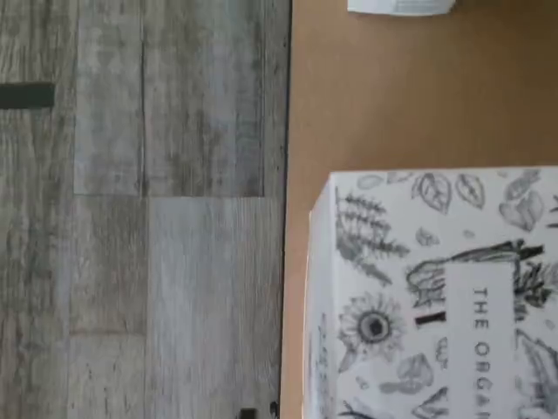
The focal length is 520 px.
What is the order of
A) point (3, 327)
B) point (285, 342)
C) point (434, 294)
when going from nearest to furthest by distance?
point (434, 294)
point (285, 342)
point (3, 327)

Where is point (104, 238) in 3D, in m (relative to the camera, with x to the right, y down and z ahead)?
(-0.130, 0.014, 0.378)

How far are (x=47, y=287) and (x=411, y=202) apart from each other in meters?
0.329

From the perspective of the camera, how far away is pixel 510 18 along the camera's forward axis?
0.307 metres

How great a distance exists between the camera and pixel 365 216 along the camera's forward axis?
121 millimetres

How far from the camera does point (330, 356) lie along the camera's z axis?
12.9 cm

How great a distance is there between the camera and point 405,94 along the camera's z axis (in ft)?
1.005

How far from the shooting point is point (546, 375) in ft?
0.373

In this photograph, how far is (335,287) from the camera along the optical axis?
0.398ft

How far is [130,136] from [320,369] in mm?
282

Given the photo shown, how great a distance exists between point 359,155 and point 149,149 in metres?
0.161

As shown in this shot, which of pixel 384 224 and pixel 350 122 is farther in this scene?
pixel 350 122

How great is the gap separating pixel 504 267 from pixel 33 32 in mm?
383

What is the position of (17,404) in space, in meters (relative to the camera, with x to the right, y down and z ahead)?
(-0.190, 0.130, 0.372)

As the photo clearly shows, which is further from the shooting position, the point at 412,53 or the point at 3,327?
the point at 3,327

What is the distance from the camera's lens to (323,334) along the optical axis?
0.455 feet

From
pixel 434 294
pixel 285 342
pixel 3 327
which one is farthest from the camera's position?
pixel 3 327

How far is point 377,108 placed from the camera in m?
0.306

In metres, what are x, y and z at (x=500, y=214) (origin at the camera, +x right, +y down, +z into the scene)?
(0.048, -0.001, 0.118)

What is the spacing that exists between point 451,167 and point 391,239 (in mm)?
201

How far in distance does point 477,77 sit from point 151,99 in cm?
22.2

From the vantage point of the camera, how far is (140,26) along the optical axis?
1.261ft

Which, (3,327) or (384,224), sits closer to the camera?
(384,224)
